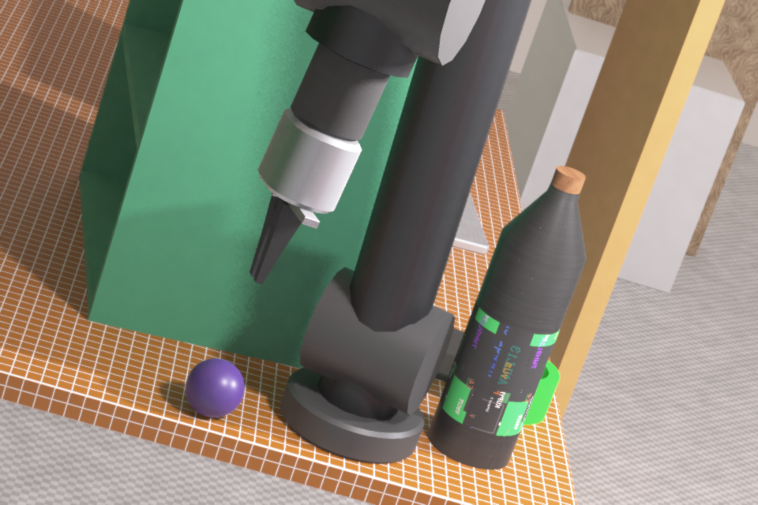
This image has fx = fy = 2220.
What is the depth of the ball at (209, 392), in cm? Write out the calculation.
Actual size ≈ 5.5 cm
Edges: (194, 408), (235, 367)
Size in pixels = √((235 − 194)² + (408 − 367)²) = 58 px
Depth = focal length × actual size ÷ size in pixels = 2220 × 5.5 ÷ 58 = 210.5 cm
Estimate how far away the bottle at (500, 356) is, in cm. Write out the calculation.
Actual size ≈ 31.7 cm
Edges: (461, 463), (572, 168)
Size in pixels = √((572 − 461)² + (463 − 168)²) = 315 px
Depth = focal length × actual size ÷ size in pixels = 2220 × 31.7 ÷ 315 = 223.4 cm
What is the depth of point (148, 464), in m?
3.829
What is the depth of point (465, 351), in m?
2.207
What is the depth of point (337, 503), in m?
3.919
